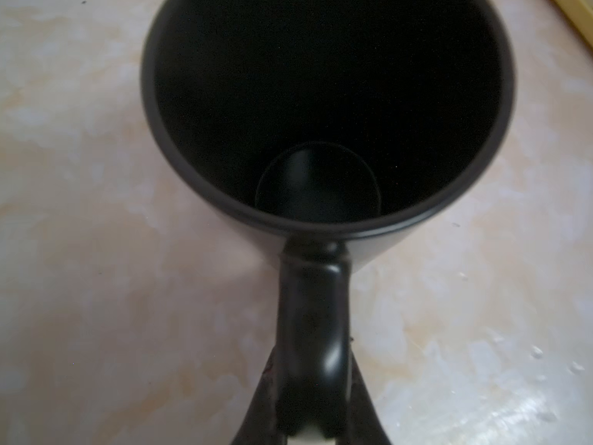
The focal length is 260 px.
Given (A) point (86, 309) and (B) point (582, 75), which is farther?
(B) point (582, 75)

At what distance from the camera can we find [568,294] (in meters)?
0.132

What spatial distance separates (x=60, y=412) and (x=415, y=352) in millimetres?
170

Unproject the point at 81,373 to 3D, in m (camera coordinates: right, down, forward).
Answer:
(-0.103, 0.068, 0.131)

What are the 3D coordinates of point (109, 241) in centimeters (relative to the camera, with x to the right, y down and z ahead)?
(-10.3, 0.9, 14.7)

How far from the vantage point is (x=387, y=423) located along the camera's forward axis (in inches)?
4.77

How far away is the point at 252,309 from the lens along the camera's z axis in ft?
0.445

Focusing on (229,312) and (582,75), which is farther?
(582,75)

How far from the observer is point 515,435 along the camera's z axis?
0.388 feet

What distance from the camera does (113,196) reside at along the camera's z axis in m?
0.153

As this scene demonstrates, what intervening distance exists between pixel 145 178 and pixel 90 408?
0.109 meters

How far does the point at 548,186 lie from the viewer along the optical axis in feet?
0.479

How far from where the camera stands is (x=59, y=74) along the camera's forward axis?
0.576ft

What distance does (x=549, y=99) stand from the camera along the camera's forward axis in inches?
6.30

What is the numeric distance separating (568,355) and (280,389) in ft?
0.517

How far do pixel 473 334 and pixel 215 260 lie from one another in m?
0.138

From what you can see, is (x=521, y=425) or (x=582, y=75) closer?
(x=521, y=425)

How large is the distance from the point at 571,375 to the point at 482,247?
0.220ft

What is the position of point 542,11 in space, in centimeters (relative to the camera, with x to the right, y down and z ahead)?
(18.2, -14.6, 17.8)

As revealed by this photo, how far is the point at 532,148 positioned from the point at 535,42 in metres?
0.082

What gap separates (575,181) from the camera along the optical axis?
0.146m
